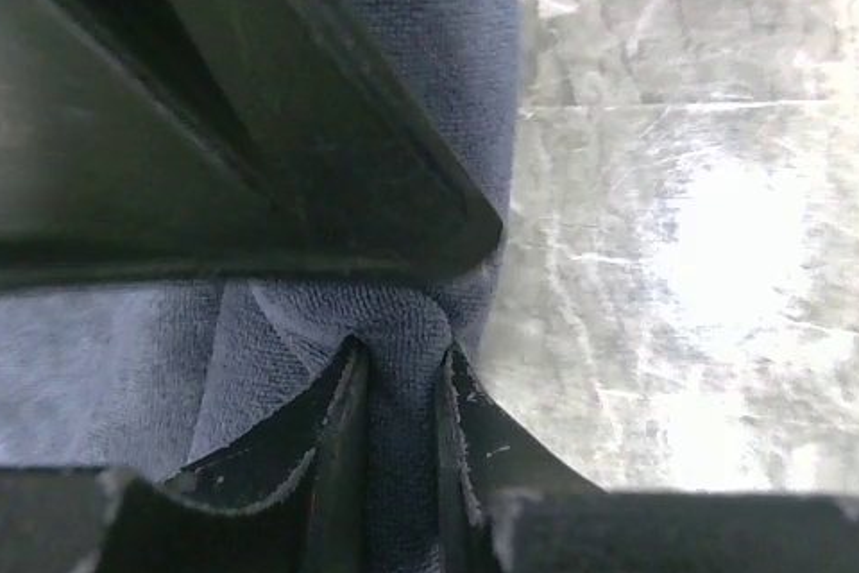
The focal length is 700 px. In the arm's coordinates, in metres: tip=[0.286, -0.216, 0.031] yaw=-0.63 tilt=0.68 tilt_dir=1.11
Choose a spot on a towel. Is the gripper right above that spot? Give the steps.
Towel: pixel (145, 376)
Spot straight below the gripper: (408, 352)
Offset right in the image ≈ -0.069 m
Offset up in the image ≈ -0.014 m
Image right, in the arm's axes = (cos(yaw), sin(yaw)) = (cos(-0.63), sin(-0.63)) = (0.808, -0.589)
Image up, in the arm's axes = (-sin(yaw), cos(yaw)) = (0.589, 0.808)
Move = offset right × image right + offset up × image up = -0.069 × (0.808, -0.589) + (-0.014) × (0.589, 0.808) = (-0.064, 0.029) m
New position = tip + move = (0.286, -0.216) + (-0.064, 0.029) = (0.222, -0.187) m
Length of the move = √((-0.064)² + 0.029²) = 0.070 m
Lined up (within 0.02 m)? 0.070 ≥ 0.02, so no
